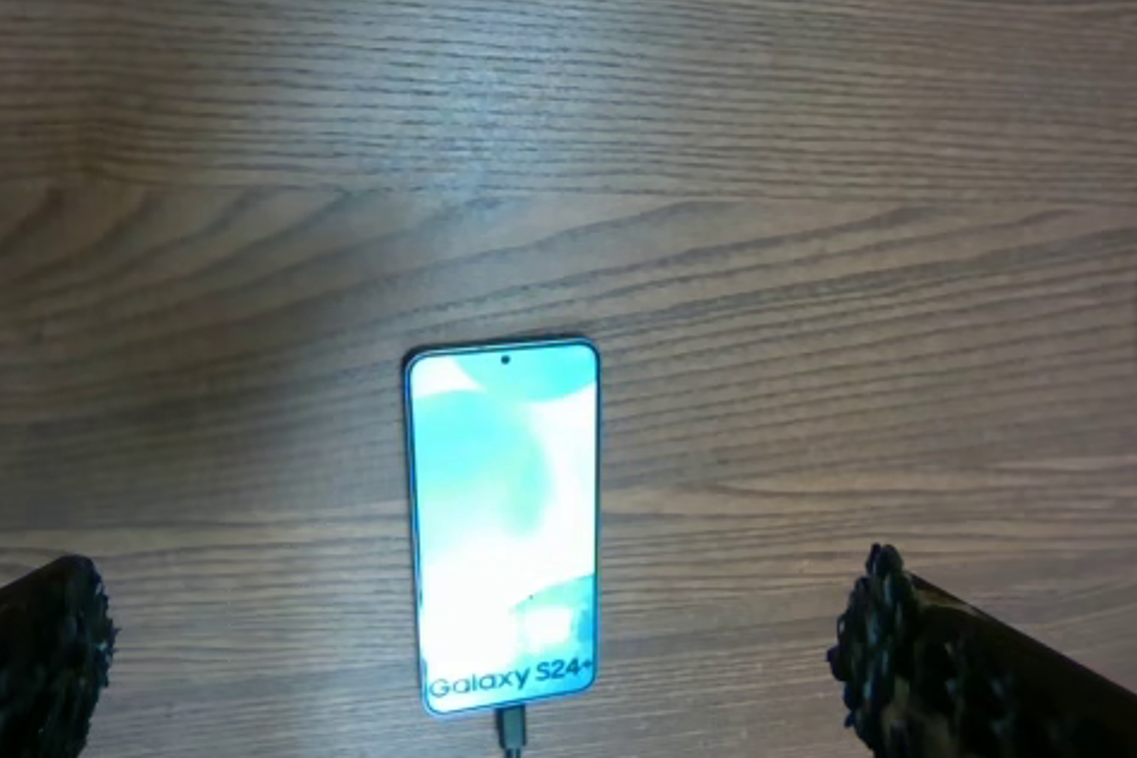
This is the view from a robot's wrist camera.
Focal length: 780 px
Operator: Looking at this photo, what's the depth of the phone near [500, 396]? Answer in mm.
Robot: Around 293 millimetres.
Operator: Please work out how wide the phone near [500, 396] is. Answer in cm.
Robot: Around 7.4 centimetres.
